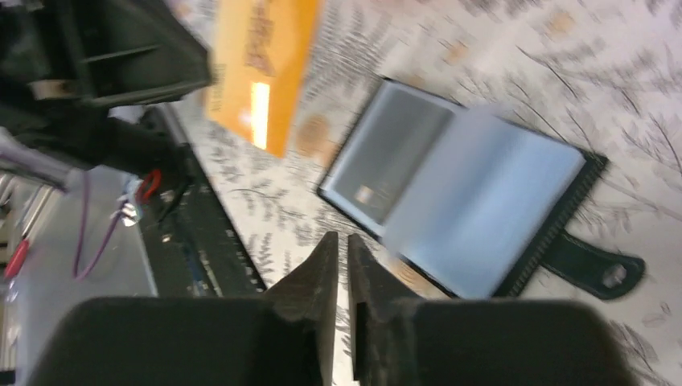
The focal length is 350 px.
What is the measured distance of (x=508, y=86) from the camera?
210mm

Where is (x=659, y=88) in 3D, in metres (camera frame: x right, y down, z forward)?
(0.152, -0.052, 0.166)

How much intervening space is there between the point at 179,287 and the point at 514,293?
1.020 ft

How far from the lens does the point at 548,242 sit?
0.170 metres

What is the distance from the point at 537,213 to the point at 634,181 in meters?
0.044

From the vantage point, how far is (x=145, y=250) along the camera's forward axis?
0.413 meters

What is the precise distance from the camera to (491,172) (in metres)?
0.192

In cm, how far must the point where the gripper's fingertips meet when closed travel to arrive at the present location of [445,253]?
7.6

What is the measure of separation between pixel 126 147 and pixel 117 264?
159 millimetres

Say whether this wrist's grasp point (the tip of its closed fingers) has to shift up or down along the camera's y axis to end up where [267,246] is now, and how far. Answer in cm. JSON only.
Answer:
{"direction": "down", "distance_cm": 2.4}

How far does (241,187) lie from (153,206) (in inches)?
6.25

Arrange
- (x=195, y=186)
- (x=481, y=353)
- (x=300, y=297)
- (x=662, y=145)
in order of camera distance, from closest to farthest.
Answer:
1. (x=481, y=353)
2. (x=300, y=297)
3. (x=662, y=145)
4. (x=195, y=186)

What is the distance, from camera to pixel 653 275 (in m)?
0.150

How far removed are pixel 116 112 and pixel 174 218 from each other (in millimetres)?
316

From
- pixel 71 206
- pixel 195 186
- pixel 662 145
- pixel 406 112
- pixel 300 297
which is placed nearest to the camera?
pixel 300 297

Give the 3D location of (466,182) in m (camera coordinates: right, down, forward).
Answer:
(0.070, -0.008, 0.199)

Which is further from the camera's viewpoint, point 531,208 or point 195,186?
point 195,186

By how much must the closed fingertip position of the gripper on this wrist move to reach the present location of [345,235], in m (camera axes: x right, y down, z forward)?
(0.002, 0.009, 0.104)

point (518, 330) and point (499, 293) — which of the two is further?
point (499, 293)

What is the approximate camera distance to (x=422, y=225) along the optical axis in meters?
0.209

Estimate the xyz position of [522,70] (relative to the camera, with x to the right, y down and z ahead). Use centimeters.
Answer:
(10.7, -7.6, 20.8)

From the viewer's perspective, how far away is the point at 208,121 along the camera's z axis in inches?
16.25

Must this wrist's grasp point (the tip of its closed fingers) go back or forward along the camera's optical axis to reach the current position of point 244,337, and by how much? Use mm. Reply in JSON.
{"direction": "back", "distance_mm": 118}

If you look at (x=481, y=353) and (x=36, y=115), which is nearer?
(x=481, y=353)

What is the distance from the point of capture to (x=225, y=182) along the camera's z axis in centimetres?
35.8

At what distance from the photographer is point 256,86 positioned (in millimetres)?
158

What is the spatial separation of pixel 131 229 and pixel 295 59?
41.0 centimetres
